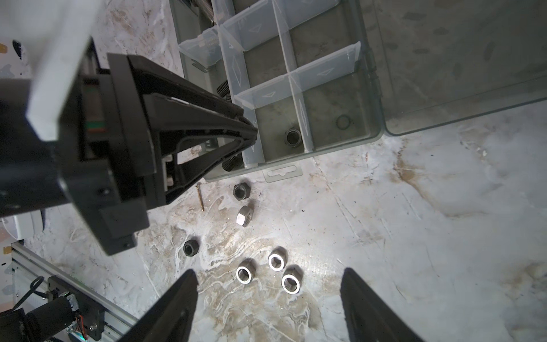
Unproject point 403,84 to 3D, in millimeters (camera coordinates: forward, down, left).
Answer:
(196, -81, -137)

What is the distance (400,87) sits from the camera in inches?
7.78

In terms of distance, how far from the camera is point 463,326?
0.190 meters

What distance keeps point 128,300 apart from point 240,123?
43.9cm

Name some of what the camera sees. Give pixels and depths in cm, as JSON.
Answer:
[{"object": "silver nut", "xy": [244, 216], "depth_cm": 24.5}, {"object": "thin brass screw", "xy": [200, 197], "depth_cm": 29.6}]

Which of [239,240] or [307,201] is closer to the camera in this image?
[307,201]

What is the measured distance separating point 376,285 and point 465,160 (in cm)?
15.0

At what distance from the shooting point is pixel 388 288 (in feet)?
0.695

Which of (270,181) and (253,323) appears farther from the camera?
(253,323)

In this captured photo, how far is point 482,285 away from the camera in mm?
183

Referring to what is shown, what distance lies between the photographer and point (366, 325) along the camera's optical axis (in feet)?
0.236

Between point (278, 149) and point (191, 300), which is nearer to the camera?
point (191, 300)

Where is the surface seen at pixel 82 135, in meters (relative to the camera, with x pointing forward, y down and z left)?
(0.071, -0.012, 0.069)

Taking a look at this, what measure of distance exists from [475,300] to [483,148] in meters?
0.137

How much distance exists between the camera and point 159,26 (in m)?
0.309

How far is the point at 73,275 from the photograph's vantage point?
438mm

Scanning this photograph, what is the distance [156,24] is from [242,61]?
7.30 inches

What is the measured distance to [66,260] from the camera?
447 millimetres
